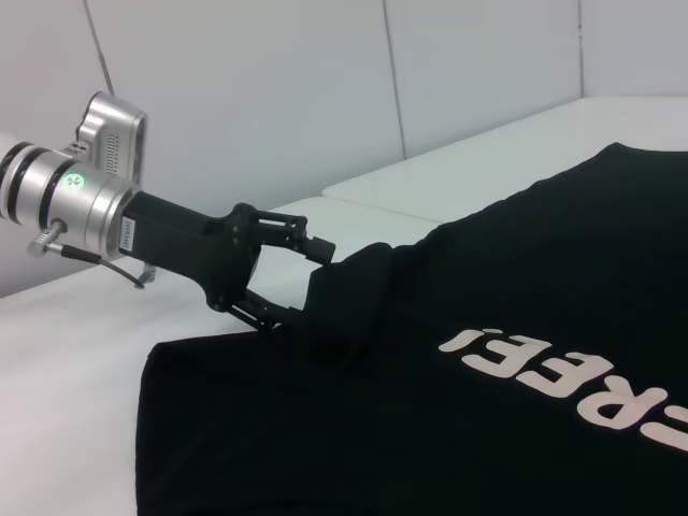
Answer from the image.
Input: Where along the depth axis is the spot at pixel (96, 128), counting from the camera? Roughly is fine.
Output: Approximately 20 inches
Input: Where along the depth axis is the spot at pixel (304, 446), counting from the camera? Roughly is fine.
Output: Approximately 14 inches
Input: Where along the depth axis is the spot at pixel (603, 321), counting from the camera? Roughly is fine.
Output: Approximately 17 inches
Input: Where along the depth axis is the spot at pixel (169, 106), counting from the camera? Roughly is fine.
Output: Approximately 34 inches
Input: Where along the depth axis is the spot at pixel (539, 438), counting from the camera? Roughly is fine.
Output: Approximately 13 inches
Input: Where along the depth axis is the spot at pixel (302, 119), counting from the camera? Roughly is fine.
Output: Approximately 38 inches
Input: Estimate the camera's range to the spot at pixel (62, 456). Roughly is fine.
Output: Approximately 16 inches
